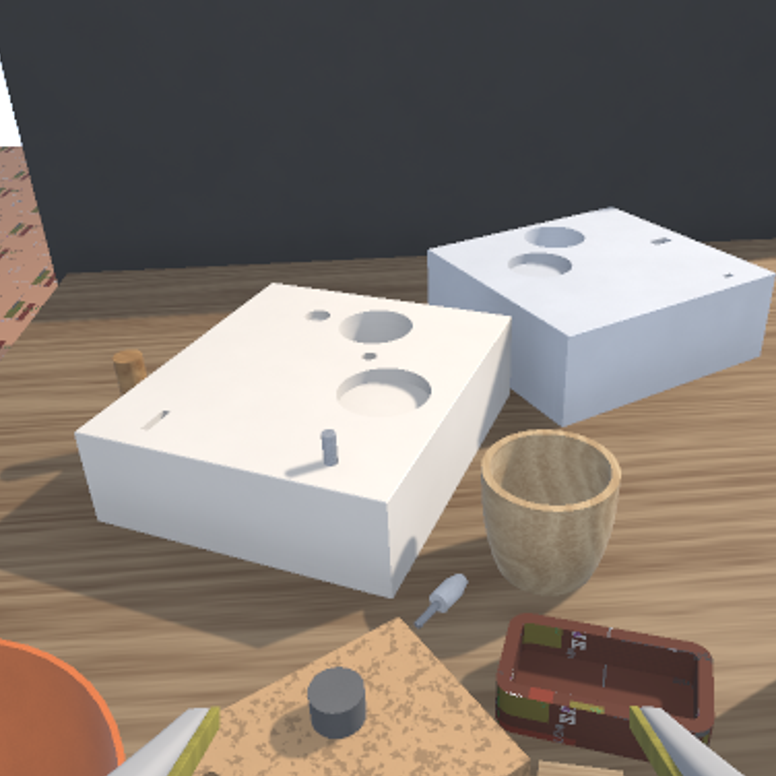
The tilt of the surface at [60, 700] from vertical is 18 deg.
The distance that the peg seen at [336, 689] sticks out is 15 mm.
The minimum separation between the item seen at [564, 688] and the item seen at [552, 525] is 30 mm.
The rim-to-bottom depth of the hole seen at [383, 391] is 9 mm.
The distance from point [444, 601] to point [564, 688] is 72 mm.
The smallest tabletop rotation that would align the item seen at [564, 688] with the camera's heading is 71 deg.
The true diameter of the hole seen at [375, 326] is 49 mm.
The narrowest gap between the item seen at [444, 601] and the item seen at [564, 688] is 38 mm.
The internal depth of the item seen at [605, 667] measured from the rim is 17 mm.
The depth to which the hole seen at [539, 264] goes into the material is 8 mm.
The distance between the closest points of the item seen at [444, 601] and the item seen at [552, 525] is 18 mm.
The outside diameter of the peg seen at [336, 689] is 22 mm.
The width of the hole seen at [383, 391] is 55 mm.
